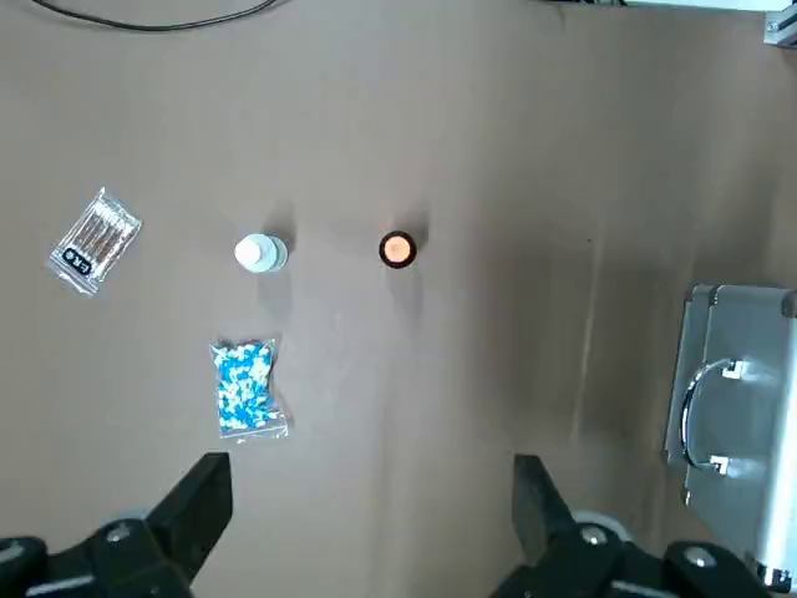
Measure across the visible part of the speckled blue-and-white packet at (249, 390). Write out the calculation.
Physical size ~ 13.0 cm
Edge pixels: (245, 343), (254, 436)
Size in pixels = sqrt((254 - 245)**2 + (436 - 343)**2) = 93 px
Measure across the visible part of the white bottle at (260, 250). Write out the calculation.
Physical size ~ 4.4 cm
Edge pixels: (260, 234), (260, 272)
Size in pixels = 272 - 234 = 38 px
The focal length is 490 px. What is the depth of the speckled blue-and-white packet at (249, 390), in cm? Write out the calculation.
Distance = focal length * physical size / size in pixels = 490 * 13.0 / 93 = 68.5 cm
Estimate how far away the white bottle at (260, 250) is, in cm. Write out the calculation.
Distance = focal length * physical size / size in pixels = 490 * 4.4 / 38 = 56.7 cm
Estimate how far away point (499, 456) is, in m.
0.67
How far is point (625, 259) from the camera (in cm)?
64.1
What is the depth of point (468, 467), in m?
0.67
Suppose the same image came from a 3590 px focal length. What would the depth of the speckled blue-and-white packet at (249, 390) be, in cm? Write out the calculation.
Distance = focal length * physical size / size in pixels = 3590 * 13.0 / 93 = 501.8 cm
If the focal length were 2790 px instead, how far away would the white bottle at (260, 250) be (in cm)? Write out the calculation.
Distance = focal length * physical size / size in pixels = 2790 * 4.4 / 38 = 323.1 cm
